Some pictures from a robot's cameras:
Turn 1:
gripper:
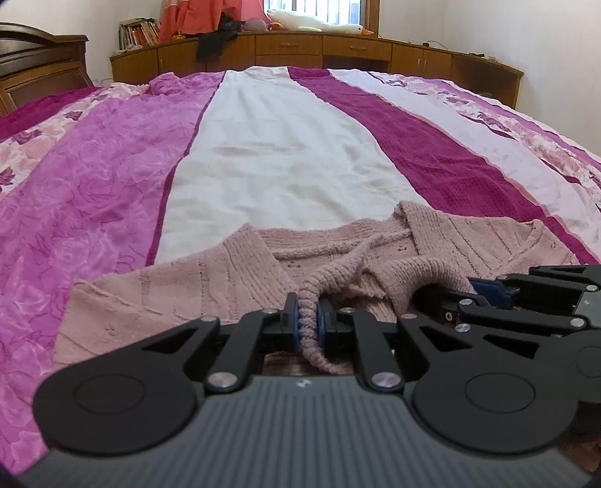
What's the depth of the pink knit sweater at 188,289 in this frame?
181 millimeters.
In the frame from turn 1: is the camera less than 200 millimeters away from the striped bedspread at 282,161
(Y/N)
N.
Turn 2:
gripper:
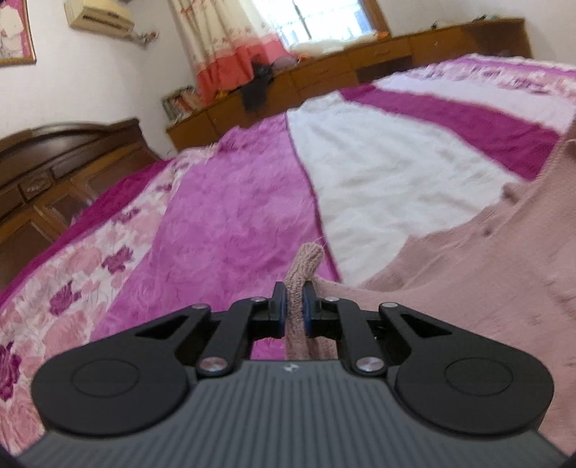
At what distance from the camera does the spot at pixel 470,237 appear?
226 millimeters.
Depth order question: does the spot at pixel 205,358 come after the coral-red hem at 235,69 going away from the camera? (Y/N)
N.
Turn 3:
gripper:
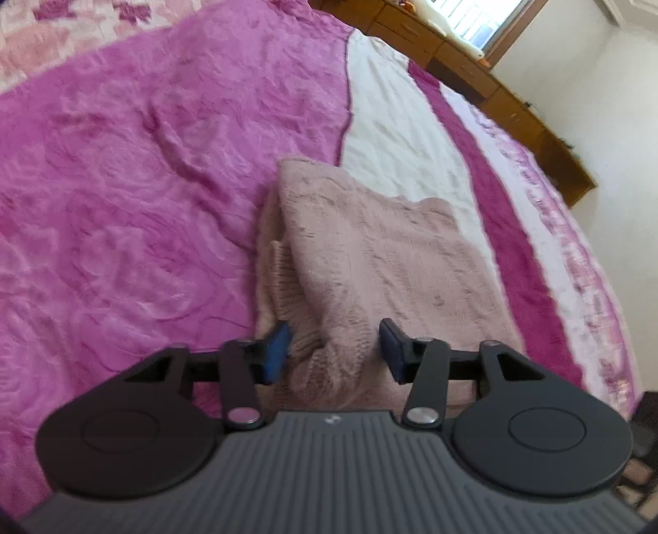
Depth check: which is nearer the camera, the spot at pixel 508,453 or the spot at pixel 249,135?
The spot at pixel 508,453.
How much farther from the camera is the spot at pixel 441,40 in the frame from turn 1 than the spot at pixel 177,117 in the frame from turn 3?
1884 millimeters.
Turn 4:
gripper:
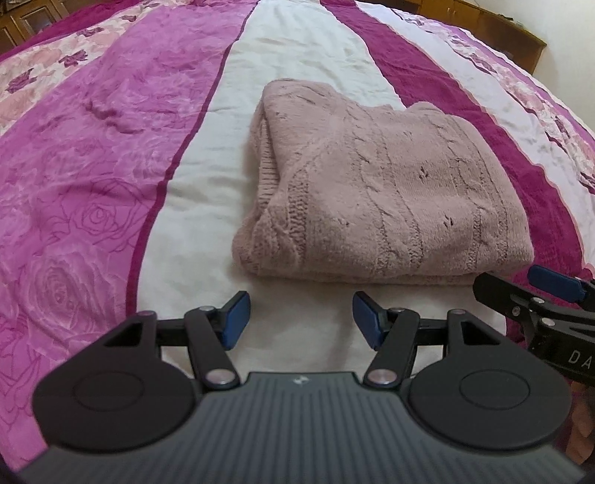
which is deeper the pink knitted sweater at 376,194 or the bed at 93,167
The bed.
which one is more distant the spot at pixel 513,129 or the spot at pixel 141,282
The spot at pixel 513,129.
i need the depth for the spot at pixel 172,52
434 millimeters.
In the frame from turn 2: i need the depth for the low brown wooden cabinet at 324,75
1981 millimeters.
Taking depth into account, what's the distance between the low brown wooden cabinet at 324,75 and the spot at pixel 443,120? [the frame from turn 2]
1794 millimeters.
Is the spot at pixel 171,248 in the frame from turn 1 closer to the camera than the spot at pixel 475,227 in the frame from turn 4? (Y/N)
N.
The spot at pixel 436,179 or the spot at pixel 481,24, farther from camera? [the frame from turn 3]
The spot at pixel 481,24.
